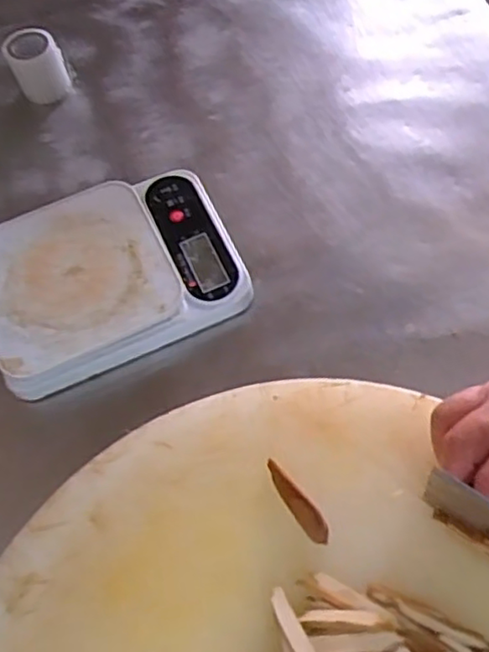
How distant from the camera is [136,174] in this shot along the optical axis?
1.985 feet

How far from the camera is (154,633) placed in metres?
0.367

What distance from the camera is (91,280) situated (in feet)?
1.653

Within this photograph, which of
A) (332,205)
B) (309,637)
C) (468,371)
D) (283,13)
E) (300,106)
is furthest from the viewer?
(283,13)

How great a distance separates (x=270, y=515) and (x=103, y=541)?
0.098m

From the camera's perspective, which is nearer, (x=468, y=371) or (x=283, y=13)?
(x=468, y=371)

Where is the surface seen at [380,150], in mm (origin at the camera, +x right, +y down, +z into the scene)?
(125, -162, 582)

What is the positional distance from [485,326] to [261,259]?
18.8 cm

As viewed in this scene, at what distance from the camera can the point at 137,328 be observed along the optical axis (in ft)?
1.594

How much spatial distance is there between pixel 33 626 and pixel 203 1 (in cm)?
61.8

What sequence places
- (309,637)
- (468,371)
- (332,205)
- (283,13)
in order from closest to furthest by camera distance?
(309,637), (468,371), (332,205), (283,13)

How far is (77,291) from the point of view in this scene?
1.648 ft

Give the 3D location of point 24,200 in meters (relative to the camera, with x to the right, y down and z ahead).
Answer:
(-0.193, -0.112, 0.592)

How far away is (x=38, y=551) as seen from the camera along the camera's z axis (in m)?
0.393

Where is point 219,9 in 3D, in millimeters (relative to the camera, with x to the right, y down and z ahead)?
(-26, -340, 690)

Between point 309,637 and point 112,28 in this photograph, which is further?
point 112,28

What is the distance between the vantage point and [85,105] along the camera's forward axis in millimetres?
649

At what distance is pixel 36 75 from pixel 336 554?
1.680 feet

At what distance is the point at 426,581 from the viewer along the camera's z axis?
0.364 meters

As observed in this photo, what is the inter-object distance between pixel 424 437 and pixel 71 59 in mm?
523

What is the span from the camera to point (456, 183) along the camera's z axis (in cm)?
55.2

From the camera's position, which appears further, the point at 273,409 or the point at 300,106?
the point at 300,106

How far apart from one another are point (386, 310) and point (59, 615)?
11.95 inches
